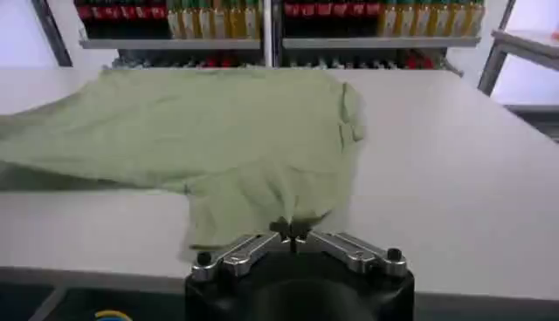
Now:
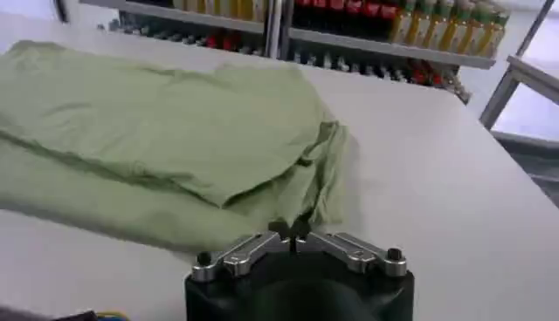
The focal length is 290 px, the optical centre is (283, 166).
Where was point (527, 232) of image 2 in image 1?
[542, 171]
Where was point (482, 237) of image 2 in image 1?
[505, 180]
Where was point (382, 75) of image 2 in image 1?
[376, 67]
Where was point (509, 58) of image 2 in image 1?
[494, 33]
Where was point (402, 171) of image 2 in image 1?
[424, 141]
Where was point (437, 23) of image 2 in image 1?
[420, 11]
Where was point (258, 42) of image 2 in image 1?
[255, 57]
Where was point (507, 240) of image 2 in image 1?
[526, 179]
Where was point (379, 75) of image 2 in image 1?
[374, 67]
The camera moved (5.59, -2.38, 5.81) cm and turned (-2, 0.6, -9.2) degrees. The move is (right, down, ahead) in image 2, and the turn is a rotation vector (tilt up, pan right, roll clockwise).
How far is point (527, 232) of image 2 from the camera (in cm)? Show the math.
In image 1: (542, 171)
Lens distortion: small
With the camera's turn undone = (542, 171) rotated by (2, -0.6, 9.2) degrees = (533, 202)
Parallax in y = 202 - 232 = -30 px
Pixels from centre = 202 - 166 = 36 px
Depth = (focal length * move down - pixels from centre * move ahead) / parallax = (290 * (-2.38) - 36 * 5.81) / (-30) = (-690.2 - 209.16) / (-30) = -899.36 / (-30) = 30.0 cm
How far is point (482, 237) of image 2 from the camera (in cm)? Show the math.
In image 1: (505, 180)
Lens distortion: small
With the camera's turn undone = (505, 180) rotated by (2, -0.6, 9.2) degrees = (495, 205)
Parallax in y = 205 - 237 = -32 px
Pixels from centre = 205 - 166 = 39 px
Depth = (focal length * move down - pixels from centre * move ahead) / parallax = (290 * (-2.38) - 39 * 5.81) / (-32) = (-690.2 - 226.59) / (-32) = -916.79 / (-32) = 28.6 cm
